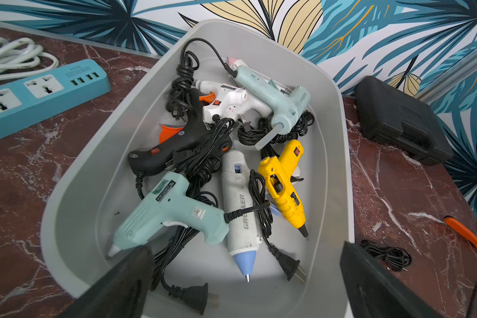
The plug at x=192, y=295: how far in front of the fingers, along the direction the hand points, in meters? roughly 0.065 meters
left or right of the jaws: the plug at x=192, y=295 left
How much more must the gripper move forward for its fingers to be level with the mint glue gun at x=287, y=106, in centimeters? roughly 29.2 centimeters
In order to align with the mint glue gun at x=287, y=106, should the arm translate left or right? right
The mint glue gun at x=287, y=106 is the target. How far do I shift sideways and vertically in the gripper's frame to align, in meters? 0.076 meters right; 0.027 meters down
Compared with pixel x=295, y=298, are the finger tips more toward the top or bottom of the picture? top
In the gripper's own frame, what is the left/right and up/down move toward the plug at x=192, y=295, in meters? 0.062 meters left; 0.162 meters down
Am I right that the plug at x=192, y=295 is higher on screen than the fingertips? no
